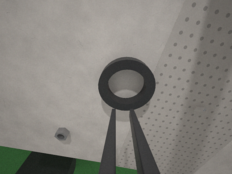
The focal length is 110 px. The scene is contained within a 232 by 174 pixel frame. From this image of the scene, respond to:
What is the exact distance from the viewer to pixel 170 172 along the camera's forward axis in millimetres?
386

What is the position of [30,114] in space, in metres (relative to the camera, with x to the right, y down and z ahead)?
(-0.226, 0.074, 0.283)

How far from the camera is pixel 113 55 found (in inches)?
8.04

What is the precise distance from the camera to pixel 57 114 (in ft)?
0.917

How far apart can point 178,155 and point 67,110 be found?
1.196 ft

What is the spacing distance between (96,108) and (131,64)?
5.67 inches

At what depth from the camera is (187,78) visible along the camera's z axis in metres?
0.219

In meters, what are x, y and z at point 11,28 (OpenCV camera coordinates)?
(-0.187, -0.104, 0.190)

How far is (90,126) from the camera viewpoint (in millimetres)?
295

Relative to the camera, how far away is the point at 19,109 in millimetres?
276

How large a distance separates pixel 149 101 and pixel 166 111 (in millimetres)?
52

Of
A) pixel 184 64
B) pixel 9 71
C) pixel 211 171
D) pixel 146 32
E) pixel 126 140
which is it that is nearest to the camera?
pixel 146 32

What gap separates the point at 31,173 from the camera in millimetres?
1180

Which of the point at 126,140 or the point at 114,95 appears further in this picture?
the point at 126,140

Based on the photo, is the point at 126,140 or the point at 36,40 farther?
the point at 126,140

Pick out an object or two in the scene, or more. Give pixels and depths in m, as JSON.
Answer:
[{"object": "nut", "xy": [63, 132], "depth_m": 0.288}]

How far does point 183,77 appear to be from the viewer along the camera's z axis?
0.218 meters

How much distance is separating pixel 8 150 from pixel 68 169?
110.5 centimetres
